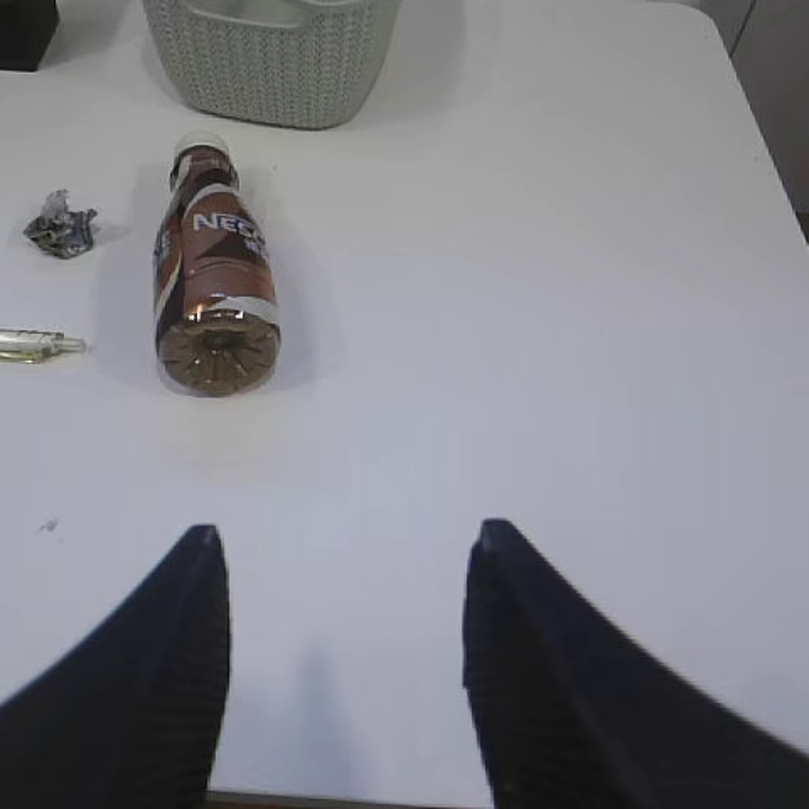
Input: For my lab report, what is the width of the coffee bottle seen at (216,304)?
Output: 5.3 cm
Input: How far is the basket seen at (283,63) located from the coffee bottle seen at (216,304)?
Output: 20.0 cm
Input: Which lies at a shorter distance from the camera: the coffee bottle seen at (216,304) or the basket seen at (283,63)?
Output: The coffee bottle
